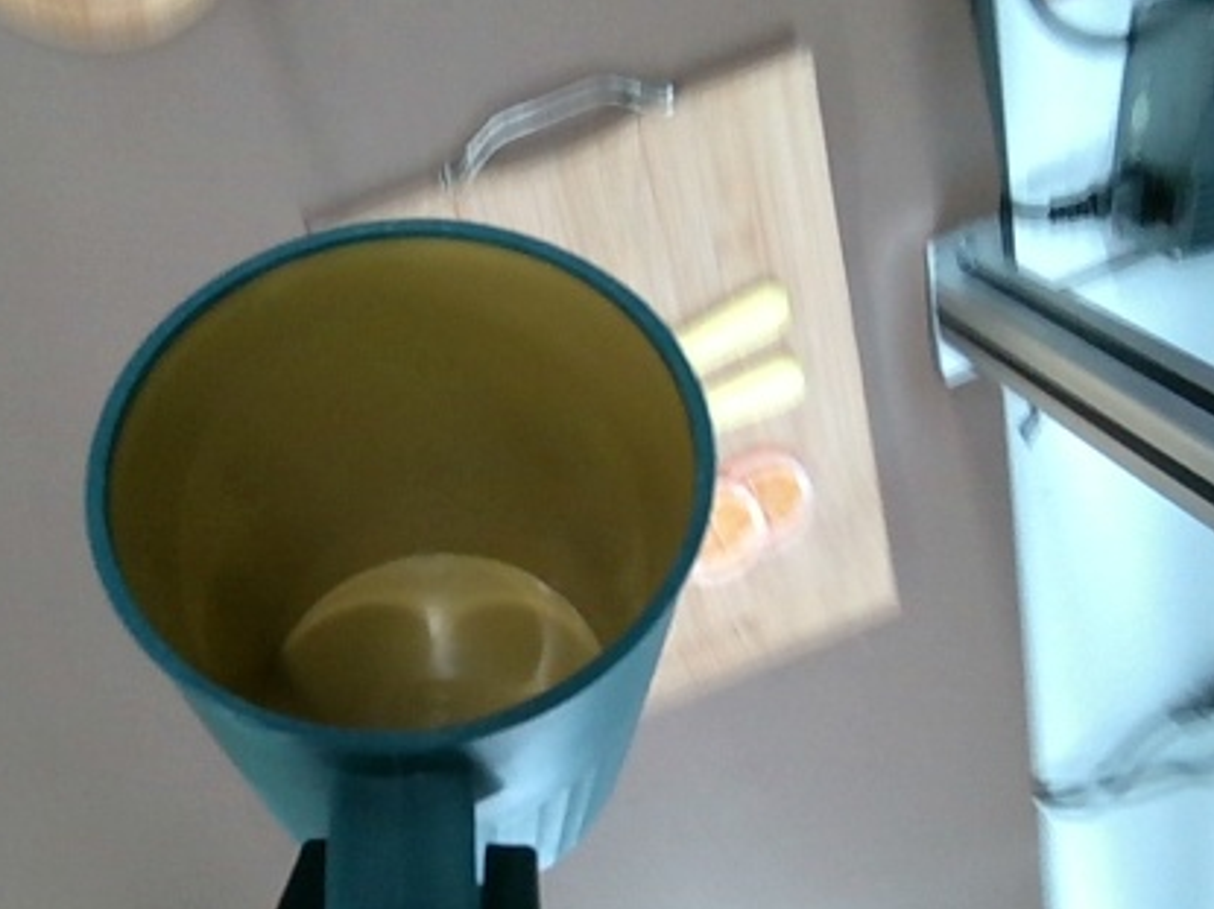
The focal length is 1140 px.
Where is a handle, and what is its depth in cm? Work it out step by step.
Location: (609, 89)
Edge pixels: (464, 151), (666, 82)
Span in the image = sqrt((666 - 464)^2 + (151 - 82)^2) = 213 px
Actual span: about 9.6 cm
Distance = focal length * actual span / span in the image = 1140 * 9.6 / 213 = 51.4 cm
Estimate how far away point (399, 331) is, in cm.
16.2
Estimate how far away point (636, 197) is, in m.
0.520
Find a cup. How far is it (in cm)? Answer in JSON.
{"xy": [402, 466], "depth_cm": 18.3}
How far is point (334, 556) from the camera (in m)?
0.195
